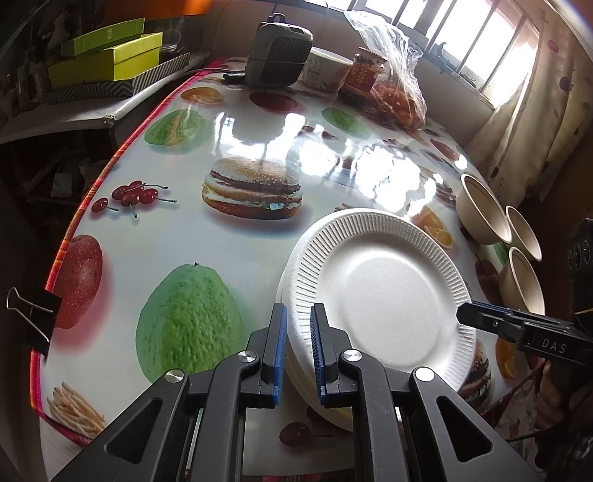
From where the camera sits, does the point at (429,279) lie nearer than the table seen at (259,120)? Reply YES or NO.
YES
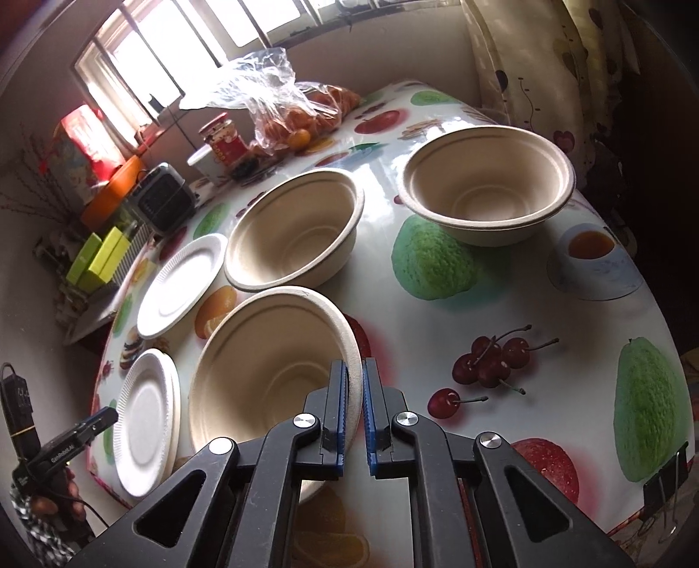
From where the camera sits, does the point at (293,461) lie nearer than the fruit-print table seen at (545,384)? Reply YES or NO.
YES
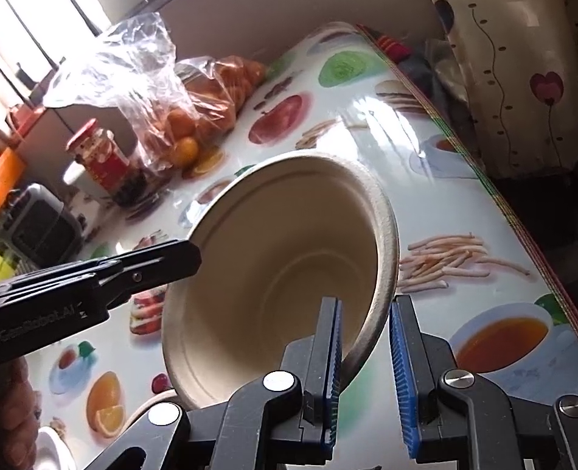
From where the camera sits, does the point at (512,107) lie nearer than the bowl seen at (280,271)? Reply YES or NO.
NO
